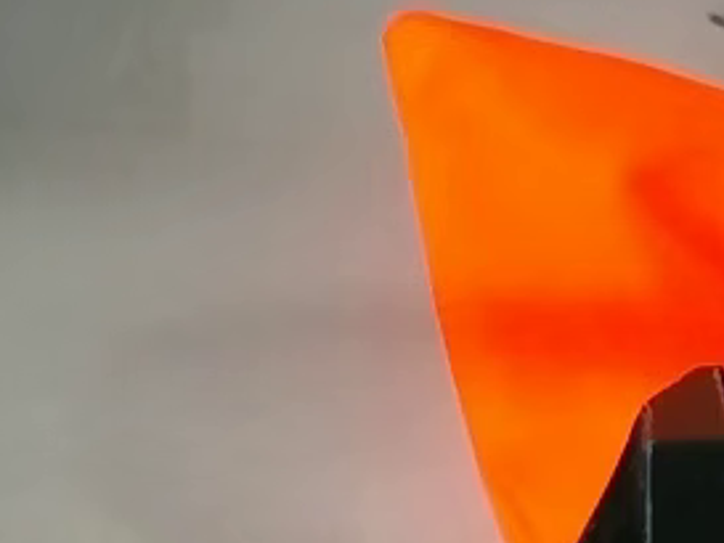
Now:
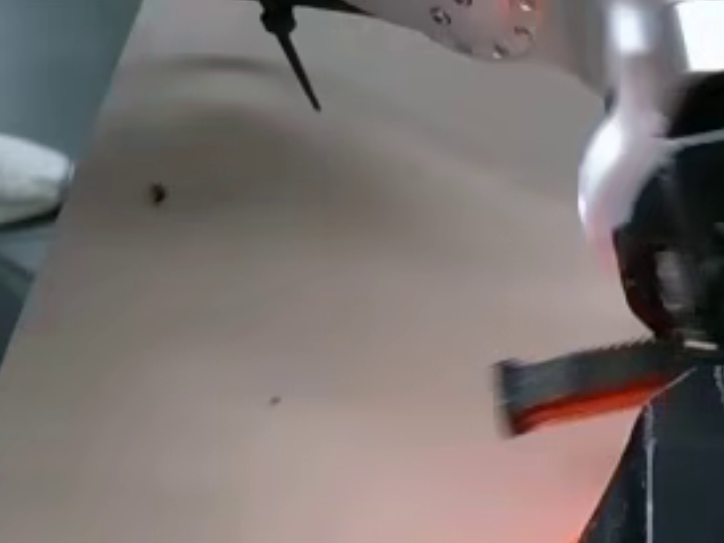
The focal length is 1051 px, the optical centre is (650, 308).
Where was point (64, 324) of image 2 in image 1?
out of view
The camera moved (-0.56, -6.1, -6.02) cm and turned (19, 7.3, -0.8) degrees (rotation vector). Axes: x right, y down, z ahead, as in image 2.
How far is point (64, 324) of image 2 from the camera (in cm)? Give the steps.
Same point in image 1: out of view, so can't triangulate
Depth by eye ≈ 30.0 cm
